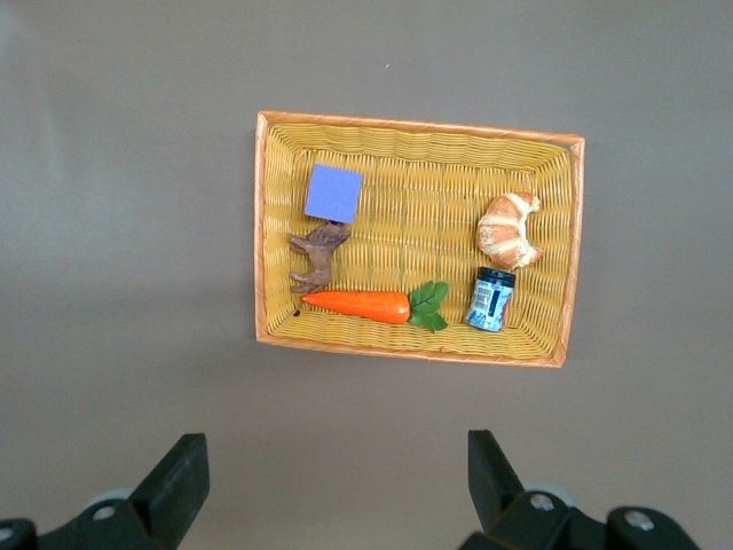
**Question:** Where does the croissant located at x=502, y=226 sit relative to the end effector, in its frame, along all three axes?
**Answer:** Move the gripper 0.181 m to the right, 0.077 m up and 0.398 m forward.

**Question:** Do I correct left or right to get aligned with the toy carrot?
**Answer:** My answer: right.

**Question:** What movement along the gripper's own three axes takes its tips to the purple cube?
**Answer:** It's 0.026 m to the left, 0.122 m up and 0.383 m forward.

